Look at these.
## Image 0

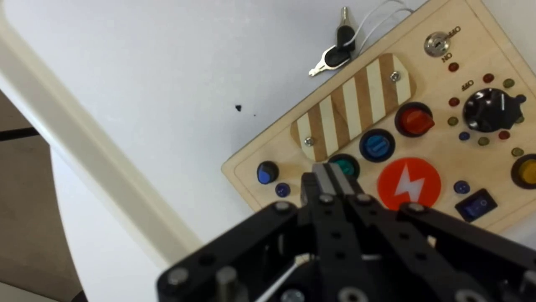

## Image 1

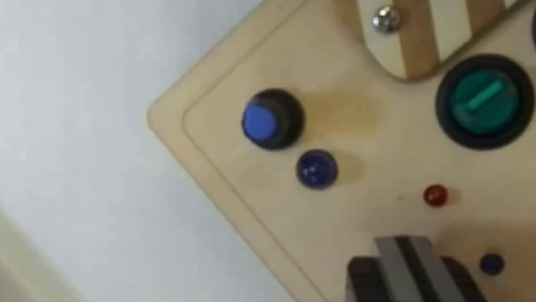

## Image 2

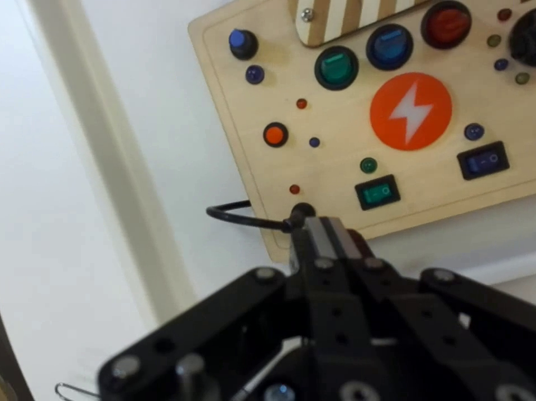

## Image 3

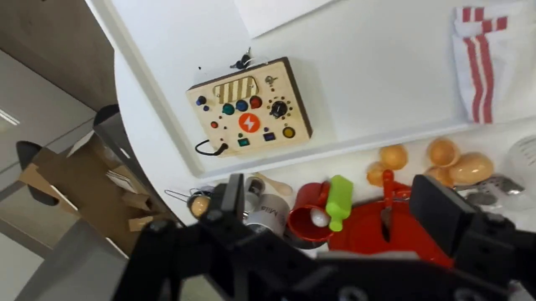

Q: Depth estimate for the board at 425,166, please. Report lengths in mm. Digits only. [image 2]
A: 220
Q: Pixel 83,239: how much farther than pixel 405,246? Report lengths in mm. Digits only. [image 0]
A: 201
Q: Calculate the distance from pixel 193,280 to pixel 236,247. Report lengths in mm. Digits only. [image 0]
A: 18
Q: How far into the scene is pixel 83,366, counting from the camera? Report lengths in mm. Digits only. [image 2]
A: 329
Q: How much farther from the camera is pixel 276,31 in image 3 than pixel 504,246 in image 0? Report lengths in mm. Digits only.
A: 391
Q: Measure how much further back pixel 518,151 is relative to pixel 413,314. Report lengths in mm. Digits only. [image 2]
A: 111
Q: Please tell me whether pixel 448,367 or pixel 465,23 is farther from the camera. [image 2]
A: pixel 465,23
